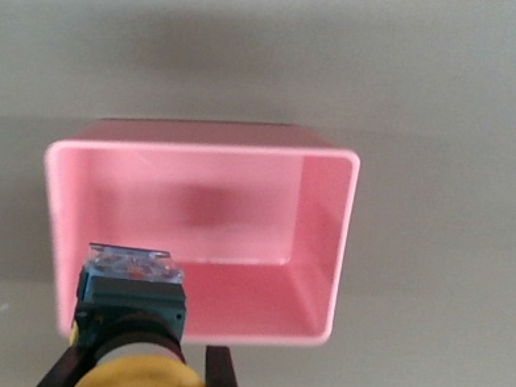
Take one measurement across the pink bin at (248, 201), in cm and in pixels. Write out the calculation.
True size ≈ 14.3 cm
Opposite edges: (52, 226), (344, 237)
Apparent size = sqrt((344 - 52)^2 + (237 - 226)^2) = 292 px
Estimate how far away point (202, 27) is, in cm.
28.2
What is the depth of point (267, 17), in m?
0.281
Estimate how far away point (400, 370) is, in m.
0.372
